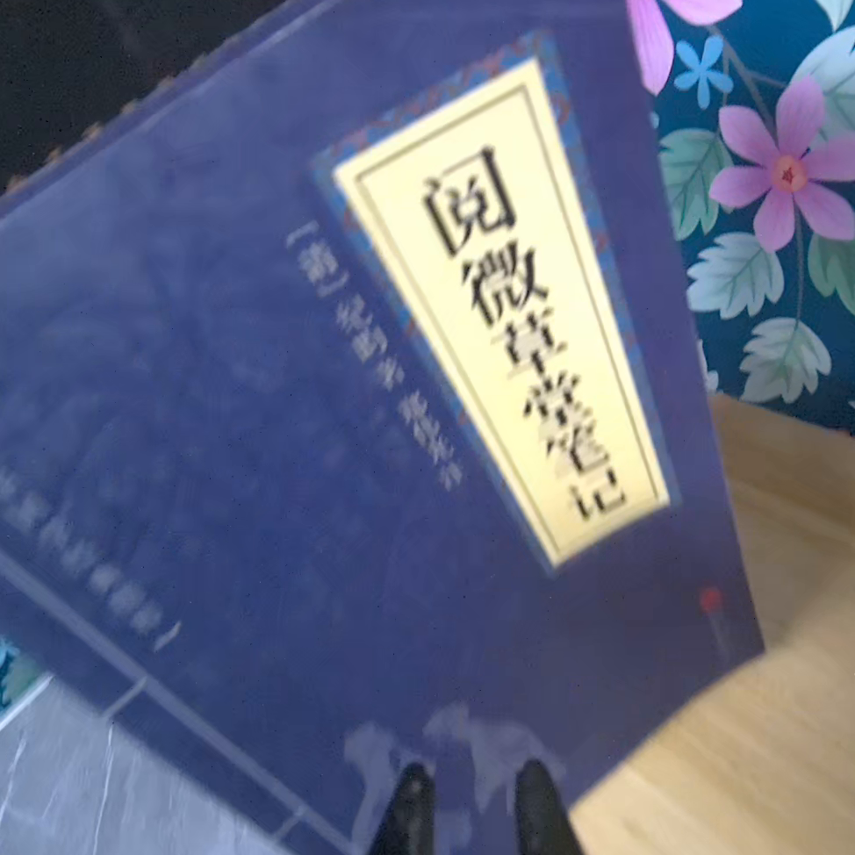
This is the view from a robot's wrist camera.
Relative to the navy book, the yellow label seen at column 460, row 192 is on the right in the image.
the on-screen vertical direction for getting the navy book to the yellow label is up
